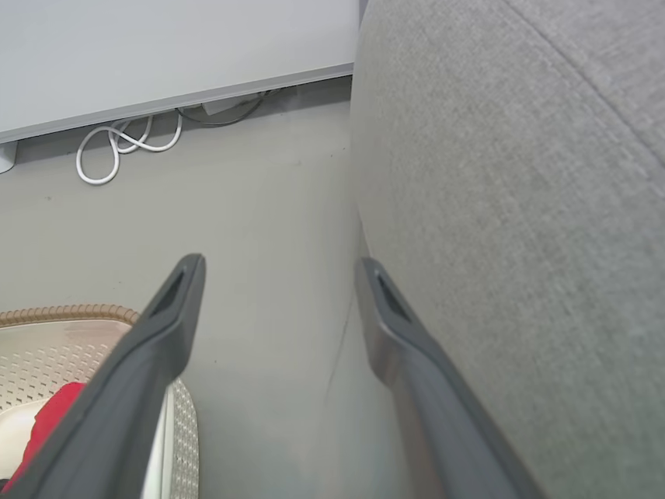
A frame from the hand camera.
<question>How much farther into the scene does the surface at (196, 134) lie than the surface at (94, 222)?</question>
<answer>0.115 metres.</answer>
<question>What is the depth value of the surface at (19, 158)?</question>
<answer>0.638 metres.</answer>
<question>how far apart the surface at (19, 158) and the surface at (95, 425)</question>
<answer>0.826 metres.</answer>
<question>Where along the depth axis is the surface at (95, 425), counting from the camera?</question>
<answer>0.057 metres.</answer>
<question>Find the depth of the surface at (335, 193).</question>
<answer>0.559 metres.</answer>
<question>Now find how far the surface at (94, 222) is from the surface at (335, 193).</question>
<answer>0.370 metres.</answer>
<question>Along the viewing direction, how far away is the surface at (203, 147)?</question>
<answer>0.630 metres.</answer>
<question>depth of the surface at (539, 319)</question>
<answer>0.118 metres.</answer>
